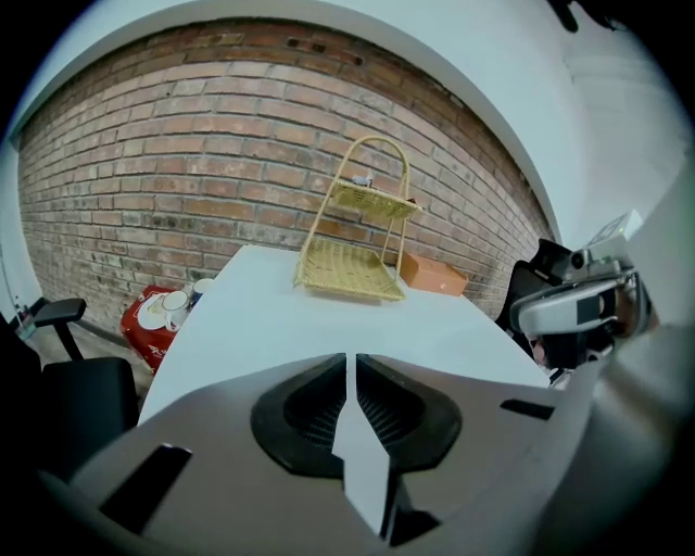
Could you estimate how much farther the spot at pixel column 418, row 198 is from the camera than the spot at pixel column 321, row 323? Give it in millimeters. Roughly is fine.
246 mm
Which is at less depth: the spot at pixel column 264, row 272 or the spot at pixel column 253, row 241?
the spot at pixel column 264, row 272
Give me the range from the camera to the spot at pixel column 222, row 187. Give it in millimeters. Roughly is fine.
353 mm
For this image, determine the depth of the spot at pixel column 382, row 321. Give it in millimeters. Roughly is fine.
320 mm
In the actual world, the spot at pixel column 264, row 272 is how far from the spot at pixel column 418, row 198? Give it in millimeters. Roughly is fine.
539 mm
